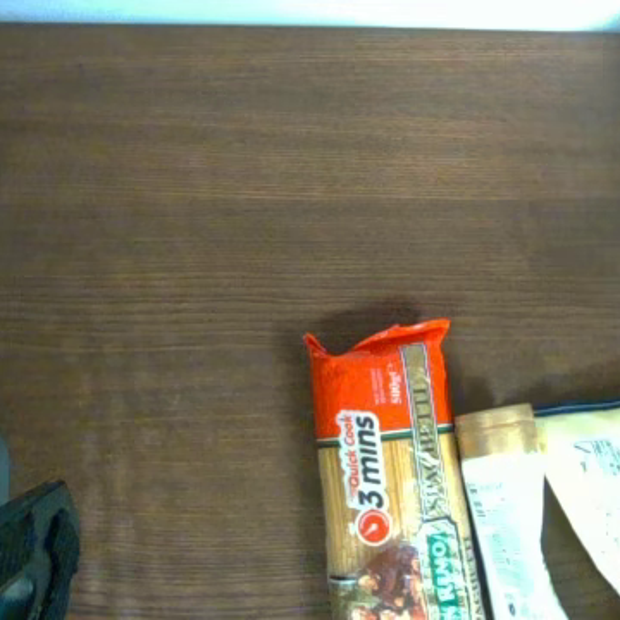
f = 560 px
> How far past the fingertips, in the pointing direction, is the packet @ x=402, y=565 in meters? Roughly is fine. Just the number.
0.15
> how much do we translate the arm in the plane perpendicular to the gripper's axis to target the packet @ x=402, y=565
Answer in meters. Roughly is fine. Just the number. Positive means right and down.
[+0.03, +0.19]
